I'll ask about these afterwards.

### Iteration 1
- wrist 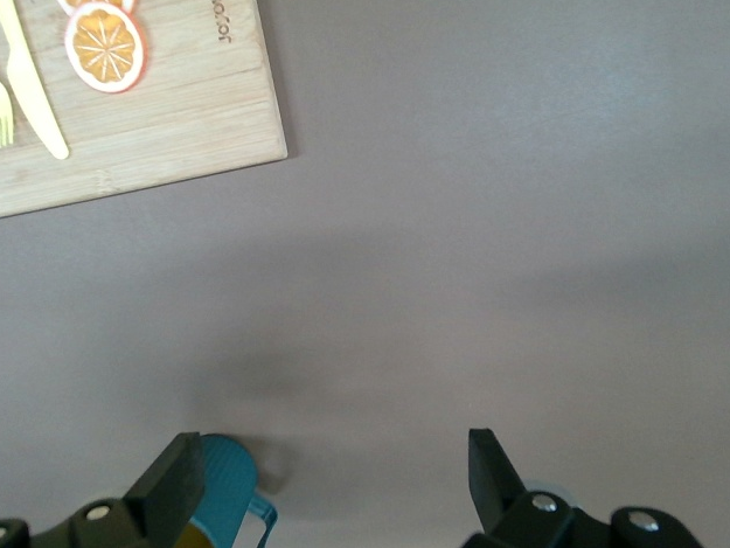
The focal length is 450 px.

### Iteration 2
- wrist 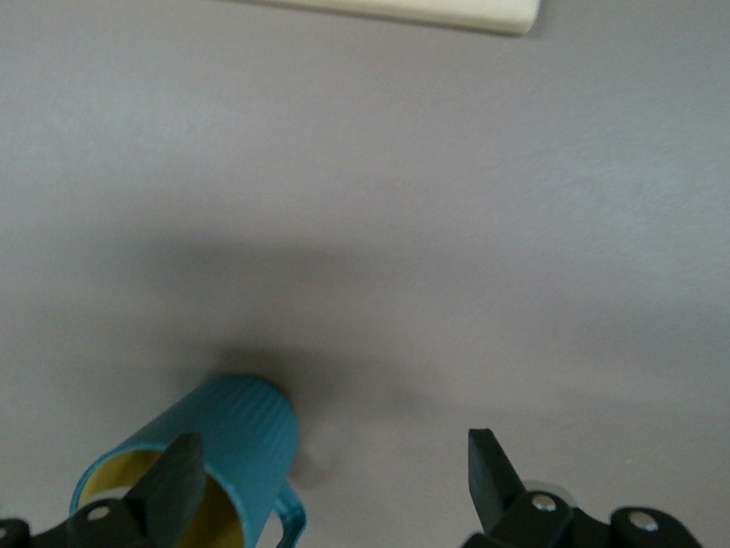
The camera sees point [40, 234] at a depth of 11.2 in.
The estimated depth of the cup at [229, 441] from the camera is 8.2 in.

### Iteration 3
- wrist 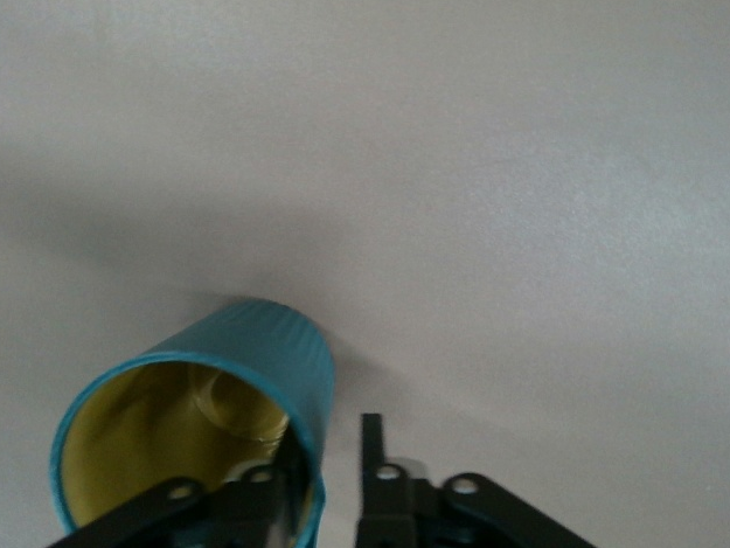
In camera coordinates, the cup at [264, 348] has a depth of 6.2 in.
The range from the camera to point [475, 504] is 4.0 in.
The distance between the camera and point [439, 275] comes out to 8.5 in.
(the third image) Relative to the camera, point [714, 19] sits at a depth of 7.7 in.
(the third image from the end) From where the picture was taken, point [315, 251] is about 14.1 in away.
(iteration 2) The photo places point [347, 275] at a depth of 10.4 in.
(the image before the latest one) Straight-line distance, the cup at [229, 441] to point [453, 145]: 7.5 in.
